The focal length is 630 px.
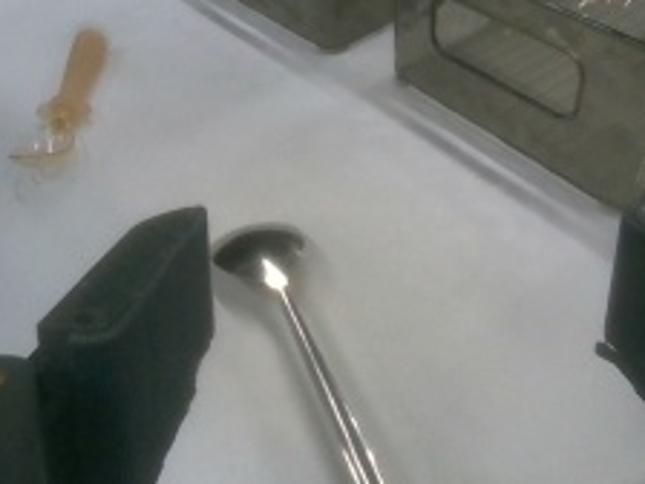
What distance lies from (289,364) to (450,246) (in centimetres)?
8.1

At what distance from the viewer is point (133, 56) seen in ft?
1.238

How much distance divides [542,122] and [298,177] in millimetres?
111

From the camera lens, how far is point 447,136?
0.300 meters

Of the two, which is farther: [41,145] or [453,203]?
[41,145]

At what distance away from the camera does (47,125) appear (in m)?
0.335

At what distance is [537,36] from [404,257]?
10.2 centimetres

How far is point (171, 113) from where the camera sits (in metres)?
0.333

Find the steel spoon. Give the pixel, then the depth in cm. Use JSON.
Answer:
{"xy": [298, 321], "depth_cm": 22.6}

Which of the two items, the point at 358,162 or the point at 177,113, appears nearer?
the point at 358,162

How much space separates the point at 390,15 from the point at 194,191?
17.0cm

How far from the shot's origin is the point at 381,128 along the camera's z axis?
0.308 meters

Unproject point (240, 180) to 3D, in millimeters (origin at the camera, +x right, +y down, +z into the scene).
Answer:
(-38, -29, 292)

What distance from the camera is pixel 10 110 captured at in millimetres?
347

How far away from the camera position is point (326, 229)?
0.872 feet

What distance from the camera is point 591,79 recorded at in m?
0.227

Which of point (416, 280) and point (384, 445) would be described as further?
point (416, 280)

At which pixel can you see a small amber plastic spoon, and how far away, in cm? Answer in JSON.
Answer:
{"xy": [67, 90], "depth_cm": 35.2}

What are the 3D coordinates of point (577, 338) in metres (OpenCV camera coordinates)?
(0.090, 0.034, 0.217)
